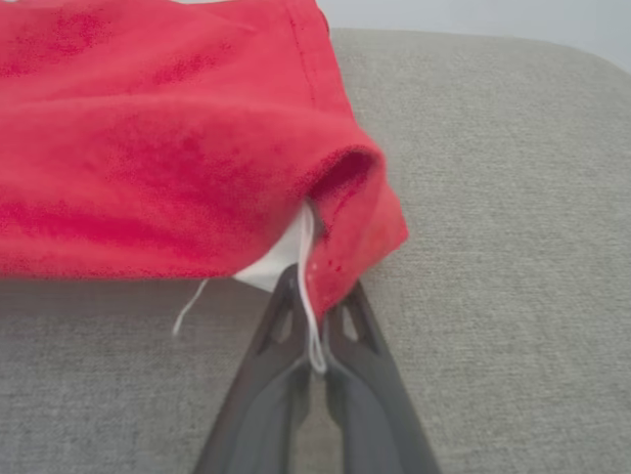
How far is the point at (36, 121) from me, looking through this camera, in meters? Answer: approximately 0.152 meters
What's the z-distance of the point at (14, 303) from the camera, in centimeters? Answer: approximately 14.1 centimeters
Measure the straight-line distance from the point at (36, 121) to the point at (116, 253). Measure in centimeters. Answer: approximately 5.1 centimeters
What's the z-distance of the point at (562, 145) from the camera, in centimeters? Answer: approximately 23.7 centimeters
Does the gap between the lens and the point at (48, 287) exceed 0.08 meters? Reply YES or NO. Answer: YES
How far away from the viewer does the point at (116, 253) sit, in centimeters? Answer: approximately 13.9 centimeters
